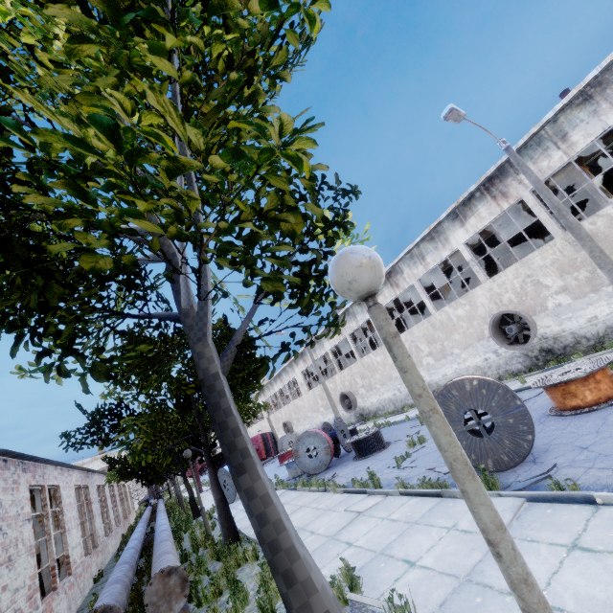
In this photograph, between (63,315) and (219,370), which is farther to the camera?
(63,315)

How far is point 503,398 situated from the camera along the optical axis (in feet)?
22.5

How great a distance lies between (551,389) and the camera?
8.63 metres

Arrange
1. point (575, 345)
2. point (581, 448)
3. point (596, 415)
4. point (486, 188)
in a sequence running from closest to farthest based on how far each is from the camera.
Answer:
1. point (581, 448)
2. point (596, 415)
3. point (575, 345)
4. point (486, 188)

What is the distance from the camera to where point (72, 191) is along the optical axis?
1749 mm

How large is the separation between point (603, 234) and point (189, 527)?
78.0ft

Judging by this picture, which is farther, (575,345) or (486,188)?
(486,188)

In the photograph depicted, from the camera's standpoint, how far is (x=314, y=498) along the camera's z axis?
1140 cm

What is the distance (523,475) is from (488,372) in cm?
1395

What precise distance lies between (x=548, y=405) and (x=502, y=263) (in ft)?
83.1

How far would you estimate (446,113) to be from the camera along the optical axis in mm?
10898

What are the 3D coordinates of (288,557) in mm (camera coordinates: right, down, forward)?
(-140, 1993, 2430)

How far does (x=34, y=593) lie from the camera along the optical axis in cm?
812

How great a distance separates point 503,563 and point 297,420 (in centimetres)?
4415

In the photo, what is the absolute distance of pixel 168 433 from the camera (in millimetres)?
10969

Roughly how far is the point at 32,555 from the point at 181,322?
10695 mm

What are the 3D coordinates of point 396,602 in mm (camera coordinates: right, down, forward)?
(1249, 4133, 4273)

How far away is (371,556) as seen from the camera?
576 cm

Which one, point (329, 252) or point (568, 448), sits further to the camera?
point (568, 448)

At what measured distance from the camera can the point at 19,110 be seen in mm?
4566

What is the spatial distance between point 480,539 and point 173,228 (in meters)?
6.17

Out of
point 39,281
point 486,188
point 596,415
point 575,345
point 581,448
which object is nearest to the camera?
point 39,281

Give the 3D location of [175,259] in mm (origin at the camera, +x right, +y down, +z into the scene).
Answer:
(-1487, -539, 3486)
